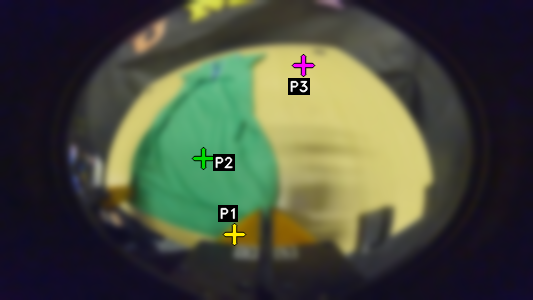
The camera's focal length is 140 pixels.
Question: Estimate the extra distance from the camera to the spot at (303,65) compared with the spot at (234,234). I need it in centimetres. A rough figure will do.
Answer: Approximately 19 centimetres.

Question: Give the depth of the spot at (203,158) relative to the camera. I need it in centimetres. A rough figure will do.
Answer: Approximately 19 centimetres.

